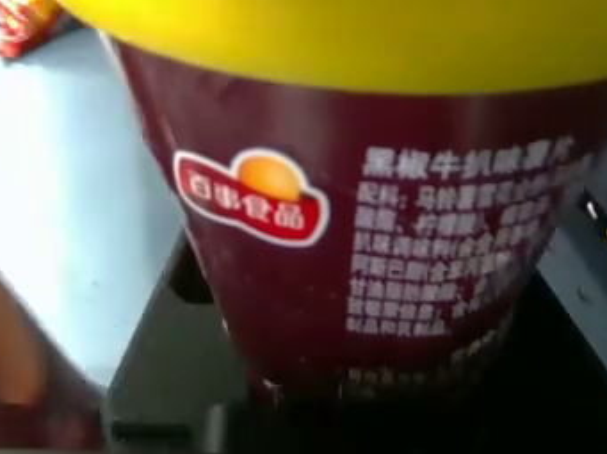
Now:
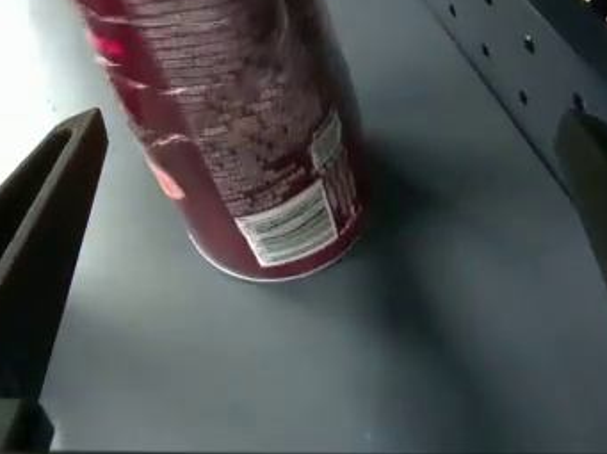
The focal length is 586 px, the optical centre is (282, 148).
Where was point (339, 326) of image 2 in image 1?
out of view
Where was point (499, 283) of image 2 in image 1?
out of view
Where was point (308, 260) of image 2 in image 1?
hidden
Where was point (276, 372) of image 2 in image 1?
out of view
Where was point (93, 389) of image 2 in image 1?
out of view
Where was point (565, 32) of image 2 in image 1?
out of view
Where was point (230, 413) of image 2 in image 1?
out of view
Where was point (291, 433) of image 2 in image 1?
out of view
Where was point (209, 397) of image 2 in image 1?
out of view
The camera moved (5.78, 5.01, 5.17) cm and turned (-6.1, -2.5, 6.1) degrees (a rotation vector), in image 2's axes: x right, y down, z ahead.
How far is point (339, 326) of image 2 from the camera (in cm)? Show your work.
Match in image 1: out of view, so can't triangulate
Estimated depth ≈ 18.0 cm
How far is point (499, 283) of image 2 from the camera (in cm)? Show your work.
Match in image 1: out of view, so can't triangulate
Estimated depth ≈ 17.5 cm
